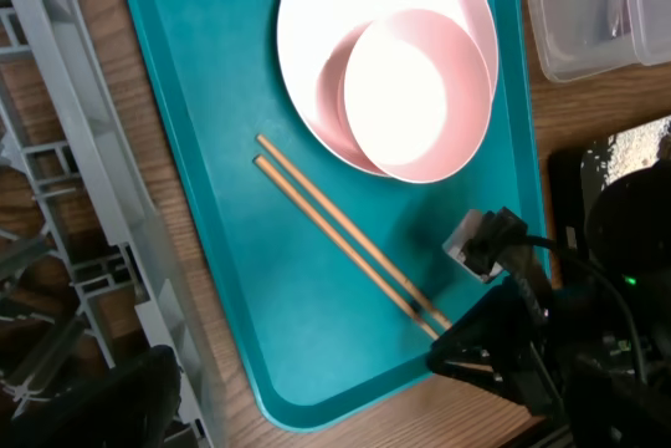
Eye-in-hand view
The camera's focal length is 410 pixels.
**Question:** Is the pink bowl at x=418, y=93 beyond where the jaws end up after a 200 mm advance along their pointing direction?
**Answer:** yes

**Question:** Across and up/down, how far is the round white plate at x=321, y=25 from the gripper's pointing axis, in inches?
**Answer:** 1.5 left, 2.9 up

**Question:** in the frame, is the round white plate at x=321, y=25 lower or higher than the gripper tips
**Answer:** higher

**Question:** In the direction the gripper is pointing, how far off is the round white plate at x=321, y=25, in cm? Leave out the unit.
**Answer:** 25.1

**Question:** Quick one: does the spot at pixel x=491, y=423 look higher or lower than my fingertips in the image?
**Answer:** lower

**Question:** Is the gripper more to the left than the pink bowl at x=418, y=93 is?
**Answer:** yes

